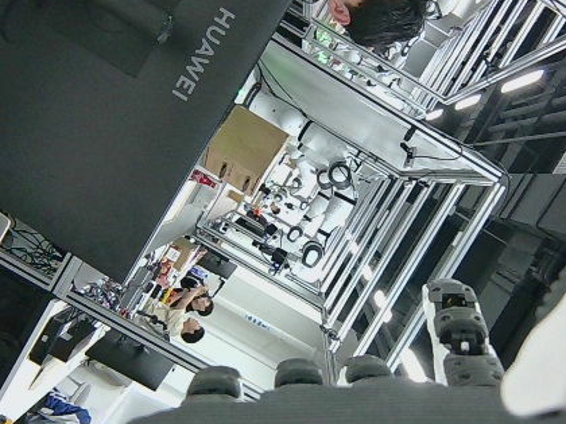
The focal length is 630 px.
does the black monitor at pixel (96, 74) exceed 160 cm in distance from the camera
no
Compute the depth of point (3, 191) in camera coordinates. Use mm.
Estimated at 741 mm.
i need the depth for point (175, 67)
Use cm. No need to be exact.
That's 69 cm.
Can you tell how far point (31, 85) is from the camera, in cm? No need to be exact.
Approximately 72 cm.
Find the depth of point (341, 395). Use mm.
About 121 mm.
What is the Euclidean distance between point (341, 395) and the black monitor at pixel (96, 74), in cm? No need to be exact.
The distance is about 65 cm.
